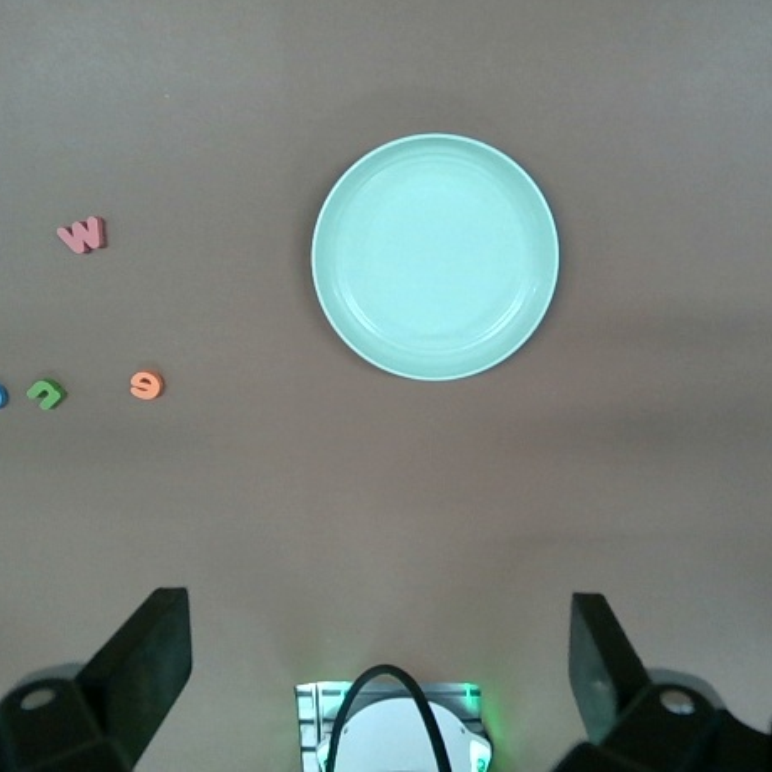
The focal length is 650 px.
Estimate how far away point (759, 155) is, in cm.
51.9
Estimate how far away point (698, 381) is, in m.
0.580
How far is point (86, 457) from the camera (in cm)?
60.1
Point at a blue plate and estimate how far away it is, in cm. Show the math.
Pixel: (433, 239)
Edge pixels: (312, 257), (558, 257)
Apparent span = 558 − 312 = 246 px
Actual span ≈ 19.7 cm
Distance = focal length × actual span ÷ apparent span = 650 × 19.7 ÷ 246 = 52.1 cm
